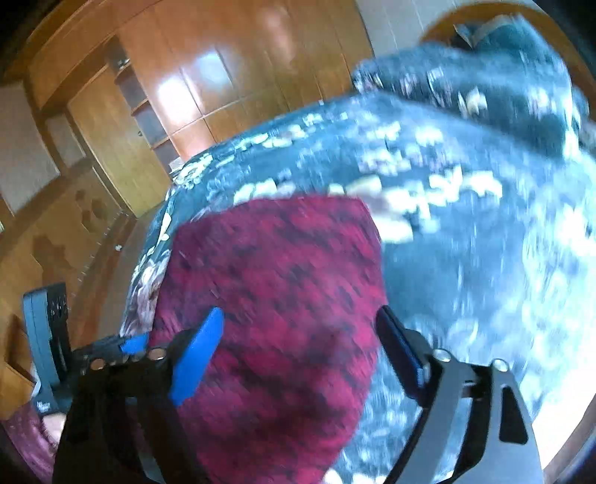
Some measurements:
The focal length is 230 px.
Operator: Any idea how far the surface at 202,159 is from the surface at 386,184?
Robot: 0.757 meters
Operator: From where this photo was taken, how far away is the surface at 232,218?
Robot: 0.199 meters
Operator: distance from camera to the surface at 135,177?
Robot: 2.136 meters
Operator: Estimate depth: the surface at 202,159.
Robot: 0.829 meters
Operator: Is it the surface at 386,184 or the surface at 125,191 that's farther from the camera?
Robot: the surface at 125,191
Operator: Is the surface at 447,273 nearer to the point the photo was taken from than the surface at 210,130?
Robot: yes
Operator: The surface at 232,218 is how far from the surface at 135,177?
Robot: 2.829 meters
